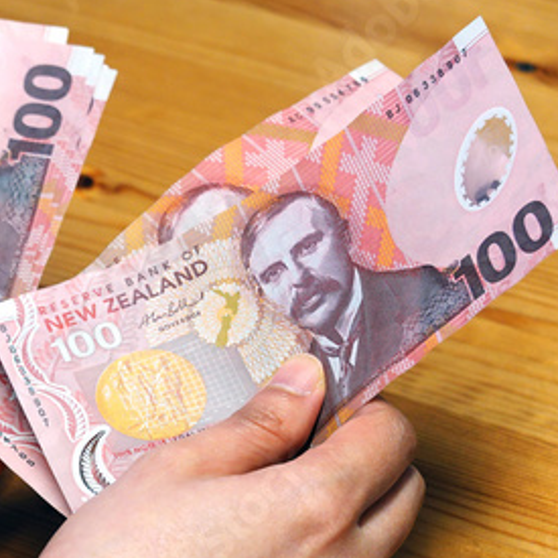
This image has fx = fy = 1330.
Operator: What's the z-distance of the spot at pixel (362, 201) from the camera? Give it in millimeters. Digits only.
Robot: 344
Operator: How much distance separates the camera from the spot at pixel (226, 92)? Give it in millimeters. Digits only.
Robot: 442
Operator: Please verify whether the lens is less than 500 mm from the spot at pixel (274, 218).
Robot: Yes
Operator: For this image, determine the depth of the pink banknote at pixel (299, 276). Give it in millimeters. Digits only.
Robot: 349
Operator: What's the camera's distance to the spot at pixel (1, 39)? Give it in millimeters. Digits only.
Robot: 378
